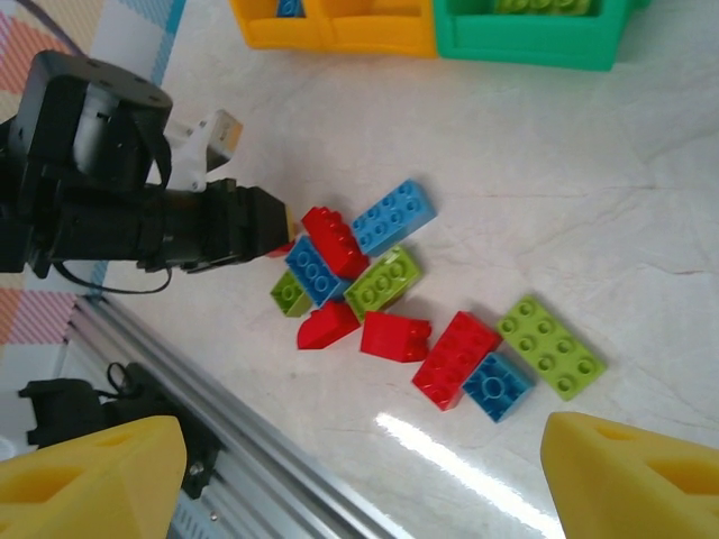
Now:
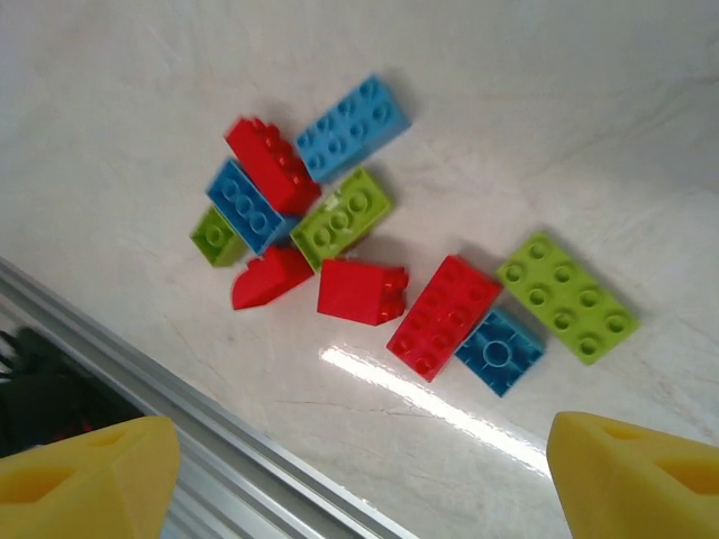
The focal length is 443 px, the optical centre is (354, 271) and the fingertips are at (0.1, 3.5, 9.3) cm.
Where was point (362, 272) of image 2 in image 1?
[394, 321]
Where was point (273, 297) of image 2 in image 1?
[329, 342]
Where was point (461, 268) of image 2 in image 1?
[468, 321]
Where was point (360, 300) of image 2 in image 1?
[391, 343]
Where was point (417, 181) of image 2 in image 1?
[440, 256]
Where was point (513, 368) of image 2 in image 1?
[506, 400]
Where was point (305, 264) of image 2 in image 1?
[353, 317]
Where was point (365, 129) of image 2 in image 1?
[401, 217]
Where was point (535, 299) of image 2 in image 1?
[523, 346]
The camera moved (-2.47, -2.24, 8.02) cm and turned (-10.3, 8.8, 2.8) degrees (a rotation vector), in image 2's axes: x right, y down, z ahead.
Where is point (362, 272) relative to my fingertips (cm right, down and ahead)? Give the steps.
Same point in image 1: (394, 321)
Lens distortion: small
Corrected for the turn = (394, 321) rotated by (10.3, -8.8, -2.8) degrees = (326, 241)
Disparity in x = 326 - 362 = -36 px
Pixels from centre = 326 - 354 = -28 px
Depth = (focal length * move right - pixels from centre * move ahead) / disparity = (443 * (-2.47) - (-28) * 8.02) / (-36) = (-1094.21 - (-224.56)) / (-36) = -869.65 / (-36) = 24.2 cm
Right of the camera = (x - centre x) * depth / focal length = (362 - 354) * 24.2 / 443 = 0.4 cm
Down from the camera = (y - centre y) * depth / focal length = (272 - 271) * 24.2 / 443 = 0.1 cm
From the fingertips = (right, down, depth) - fingertips = (0.4, 0.1, 24.2) - (0.1, 3.5, 9.3) = (0.3, -3.4, 14.9) cm
Would the fingertips close on that exact spot? no
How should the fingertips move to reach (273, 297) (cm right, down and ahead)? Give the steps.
Same point in image 1: (329, 342)
Lens distortion: small
Corrected for the turn = (329, 342) rotated by (10.3, -8.8, -2.8) degrees = (262, 265)
Disparity in y = 265 - 297 = -32 px
Pixels from centre = 265 - 271 = -6 px
Depth = (focal length * move down - pixels from centre * move ahead) / disparity = (443 * (-2.24) - (-6) * 8.02) / (-32) = (-992.32 - (-48.12)) / (-32) = -944.2 / (-32) = 29.5 cm
Right of the camera = (x - centre x) * depth / focal length = (273 - 354) * 29.5 / 443 = -5.4 cm
Down from the camera = (y - centre y) * depth / focal length = (297 - 271) * 29.5 / 443 = 1.7 cm
From the fingertips = (right, down, depth) - fingertips = (-5.4, 1.7, 29.5) - (0.1, 3.5, 9.3) = (-5.5, -1.8, 20.2) cm
Would the fingertips close on that exact spot? no
